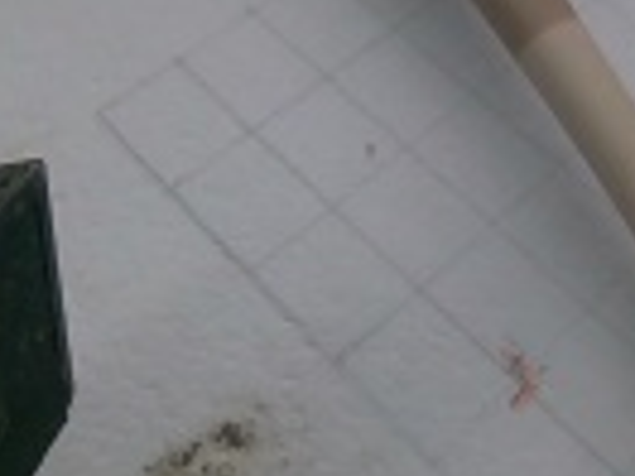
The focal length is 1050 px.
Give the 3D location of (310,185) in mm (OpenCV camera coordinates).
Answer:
(-1, -10, 202)

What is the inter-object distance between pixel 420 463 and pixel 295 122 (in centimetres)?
7.2

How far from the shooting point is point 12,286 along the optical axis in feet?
0.290

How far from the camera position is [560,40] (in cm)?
18.6

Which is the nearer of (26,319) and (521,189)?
(26,319)

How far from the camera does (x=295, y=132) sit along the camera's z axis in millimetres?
209

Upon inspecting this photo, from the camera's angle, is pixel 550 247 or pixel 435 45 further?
pixel 435 45

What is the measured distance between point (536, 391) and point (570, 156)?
50mm

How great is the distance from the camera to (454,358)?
0.184m

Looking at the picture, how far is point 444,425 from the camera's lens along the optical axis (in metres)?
0.178

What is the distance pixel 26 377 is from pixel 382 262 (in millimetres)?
108

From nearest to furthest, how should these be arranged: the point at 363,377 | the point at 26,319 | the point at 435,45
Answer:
the point at 26,319
the point at 363,377
the point at 435,45

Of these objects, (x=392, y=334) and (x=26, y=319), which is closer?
(x=26, y=319)

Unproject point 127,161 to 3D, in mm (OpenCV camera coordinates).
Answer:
(-36, -15, 207)

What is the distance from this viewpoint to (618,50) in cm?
21.5

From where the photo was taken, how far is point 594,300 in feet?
0.615

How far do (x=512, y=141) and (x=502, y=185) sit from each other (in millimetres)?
11

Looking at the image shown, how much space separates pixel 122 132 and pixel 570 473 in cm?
10.6

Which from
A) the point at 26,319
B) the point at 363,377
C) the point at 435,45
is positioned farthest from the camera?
the point at 435,45

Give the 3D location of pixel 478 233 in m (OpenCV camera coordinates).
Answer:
(0.031, -0.001, 0.195)

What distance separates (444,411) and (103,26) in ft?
0.358

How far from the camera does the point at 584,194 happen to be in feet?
0.650

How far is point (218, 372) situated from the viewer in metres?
0.185
